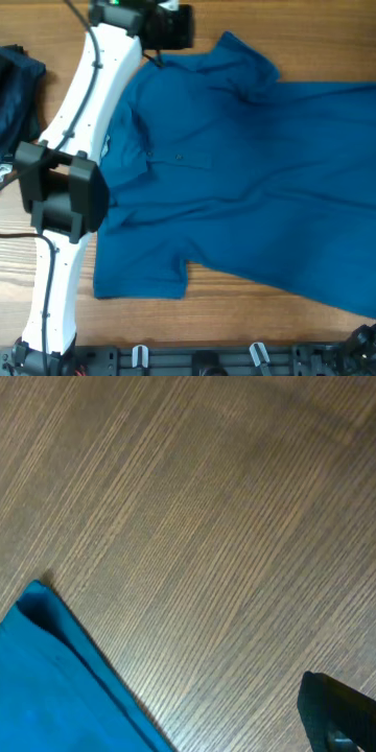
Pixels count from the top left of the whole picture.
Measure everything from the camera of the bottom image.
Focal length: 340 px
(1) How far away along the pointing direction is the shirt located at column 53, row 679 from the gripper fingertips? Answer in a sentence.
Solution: The axial distance from the jaws to the shirt located at column 53, row 679 is 12.5 cm.
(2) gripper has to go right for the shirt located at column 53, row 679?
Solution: No.
